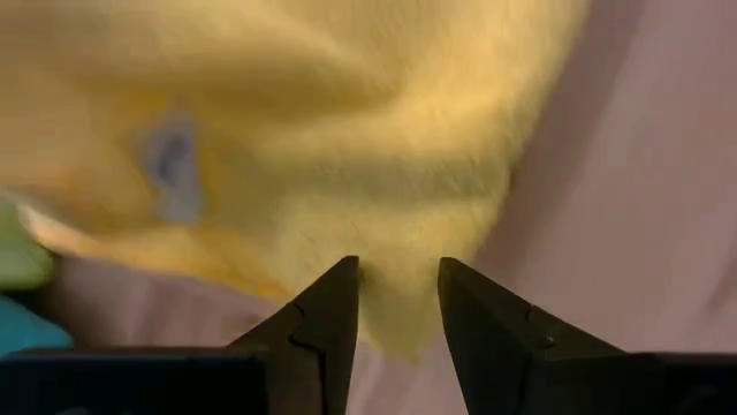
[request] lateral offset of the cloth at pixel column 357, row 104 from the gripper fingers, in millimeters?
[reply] 15mm to the left
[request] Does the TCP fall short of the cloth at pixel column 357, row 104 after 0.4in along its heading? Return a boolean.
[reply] true
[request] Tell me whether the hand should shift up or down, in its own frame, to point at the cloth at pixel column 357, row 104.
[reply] up
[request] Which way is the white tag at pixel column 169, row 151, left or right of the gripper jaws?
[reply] left
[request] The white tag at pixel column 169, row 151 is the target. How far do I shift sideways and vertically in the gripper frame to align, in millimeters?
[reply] 75mm to the left, 33mm up
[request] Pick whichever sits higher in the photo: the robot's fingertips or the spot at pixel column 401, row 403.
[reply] the robot's fingertips
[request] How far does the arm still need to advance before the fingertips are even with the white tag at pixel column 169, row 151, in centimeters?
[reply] 2.2cm
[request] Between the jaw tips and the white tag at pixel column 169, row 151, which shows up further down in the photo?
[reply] the jaw tips
